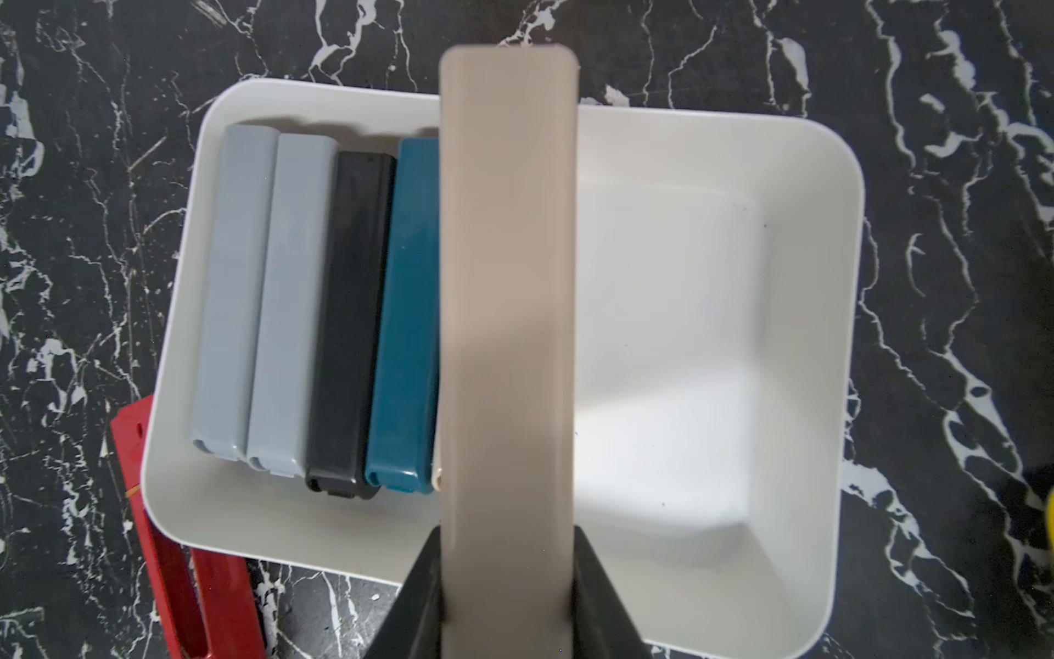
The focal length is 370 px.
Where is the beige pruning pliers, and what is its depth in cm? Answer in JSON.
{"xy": [508, 286], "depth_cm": 6.5}
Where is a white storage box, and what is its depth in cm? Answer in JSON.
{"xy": [712, 286], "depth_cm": 17.6}
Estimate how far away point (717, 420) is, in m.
0.17
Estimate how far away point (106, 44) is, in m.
0.22
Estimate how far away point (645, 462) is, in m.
0.17
